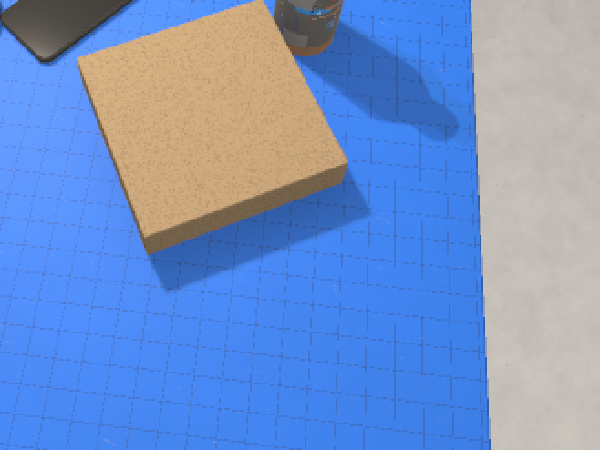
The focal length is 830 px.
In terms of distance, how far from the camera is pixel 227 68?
2.351ft

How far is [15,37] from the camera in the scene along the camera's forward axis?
75.2cm

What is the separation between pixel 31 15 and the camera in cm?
75.6

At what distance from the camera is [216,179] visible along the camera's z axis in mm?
679

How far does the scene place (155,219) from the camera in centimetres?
66.1

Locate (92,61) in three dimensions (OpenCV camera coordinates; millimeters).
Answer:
(-183, -144, 704)

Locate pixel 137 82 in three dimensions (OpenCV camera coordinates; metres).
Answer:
(-0.141, -0.123, 0.702)

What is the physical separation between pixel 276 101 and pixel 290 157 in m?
0.055

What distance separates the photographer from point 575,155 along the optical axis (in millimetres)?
1765

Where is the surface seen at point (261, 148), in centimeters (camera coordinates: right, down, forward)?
(-3.2, -6.4, 69.3)

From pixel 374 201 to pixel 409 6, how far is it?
214mm

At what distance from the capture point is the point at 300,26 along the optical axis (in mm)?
737

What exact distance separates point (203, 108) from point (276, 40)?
0.096 meters

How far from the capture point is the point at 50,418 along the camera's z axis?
0.643m

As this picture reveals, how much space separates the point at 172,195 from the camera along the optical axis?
26.35 inches
